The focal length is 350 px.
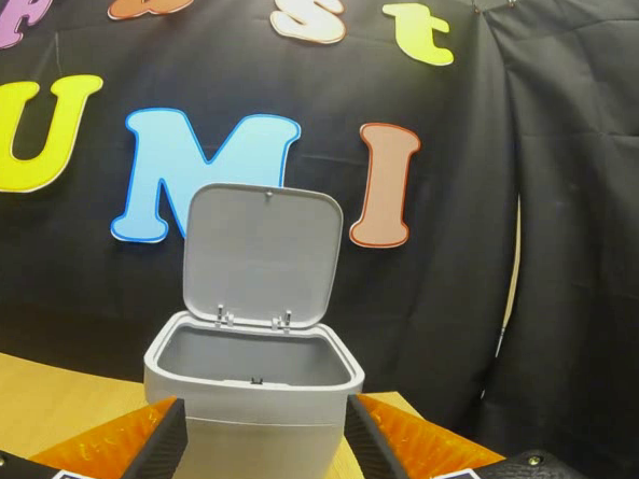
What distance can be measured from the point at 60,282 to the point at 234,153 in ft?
1.496

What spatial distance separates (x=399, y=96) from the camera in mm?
710

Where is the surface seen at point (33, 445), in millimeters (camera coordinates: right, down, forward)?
(-408, 348, 277)

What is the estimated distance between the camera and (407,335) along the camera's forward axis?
77.6 cm

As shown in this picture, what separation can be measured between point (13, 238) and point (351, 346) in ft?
2.593

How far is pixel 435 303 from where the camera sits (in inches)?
30.26

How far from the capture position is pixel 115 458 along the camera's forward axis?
75 millimetres

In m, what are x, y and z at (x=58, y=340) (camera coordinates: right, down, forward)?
(-0.551, 0.244, 0.543)

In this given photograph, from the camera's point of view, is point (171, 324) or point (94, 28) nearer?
point (171, 324)

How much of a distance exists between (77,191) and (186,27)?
47.3cm

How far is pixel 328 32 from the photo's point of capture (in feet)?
2.196

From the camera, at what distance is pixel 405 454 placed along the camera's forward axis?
92 mm

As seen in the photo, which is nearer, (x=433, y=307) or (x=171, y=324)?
(x=171, y=324)

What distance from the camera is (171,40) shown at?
22.44 inches

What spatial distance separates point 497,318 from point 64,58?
1.212 meters

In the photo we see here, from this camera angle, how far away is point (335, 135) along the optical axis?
66.5 centimetres

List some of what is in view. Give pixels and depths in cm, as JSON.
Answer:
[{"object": "lid", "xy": [263, 255], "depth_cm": 40.6}, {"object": "grey bin", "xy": [252, 428], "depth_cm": 23.7}]

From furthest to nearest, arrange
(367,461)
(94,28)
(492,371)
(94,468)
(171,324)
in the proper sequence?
(492,371) > (94,28) > (171,324) > (367,461) > (94,468)
